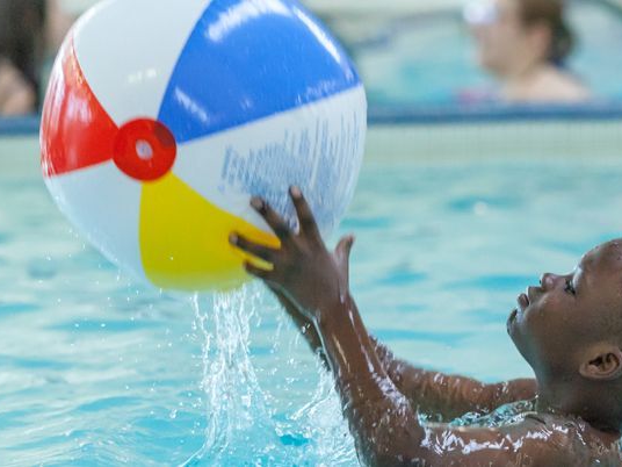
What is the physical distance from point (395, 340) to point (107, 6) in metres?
1.70

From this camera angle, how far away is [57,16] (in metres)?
7.19

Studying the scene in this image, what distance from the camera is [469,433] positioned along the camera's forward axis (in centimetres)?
258

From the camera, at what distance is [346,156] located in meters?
2.61

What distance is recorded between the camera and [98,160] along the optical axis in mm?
2481

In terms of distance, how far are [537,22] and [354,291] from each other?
3.20 metres

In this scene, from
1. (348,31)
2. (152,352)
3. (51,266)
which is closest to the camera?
(152,352)

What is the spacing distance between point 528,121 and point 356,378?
4599 millimetres

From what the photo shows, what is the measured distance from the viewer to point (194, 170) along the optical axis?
2440mm

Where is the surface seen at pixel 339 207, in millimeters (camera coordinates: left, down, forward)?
(-50, -46, 2631)

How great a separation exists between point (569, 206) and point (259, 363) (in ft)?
8.01

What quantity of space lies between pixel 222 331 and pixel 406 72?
289 inches

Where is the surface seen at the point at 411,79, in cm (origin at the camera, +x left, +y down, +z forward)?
(-69, -106, 1026)

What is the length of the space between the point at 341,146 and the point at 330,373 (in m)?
0.55

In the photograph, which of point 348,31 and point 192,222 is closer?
point 192,222

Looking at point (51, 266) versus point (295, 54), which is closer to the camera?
point (295, 54)

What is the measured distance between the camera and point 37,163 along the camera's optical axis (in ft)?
21.4

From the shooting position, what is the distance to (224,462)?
10.1ft

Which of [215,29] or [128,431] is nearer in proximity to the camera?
[215,29]

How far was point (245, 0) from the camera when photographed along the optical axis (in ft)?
8.51

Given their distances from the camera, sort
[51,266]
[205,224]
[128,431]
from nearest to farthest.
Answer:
[205,224], [128,431], [51,266]

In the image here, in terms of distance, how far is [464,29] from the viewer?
457 inches

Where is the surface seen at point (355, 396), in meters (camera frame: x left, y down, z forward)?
(-0.08, 0.28, 2.54)
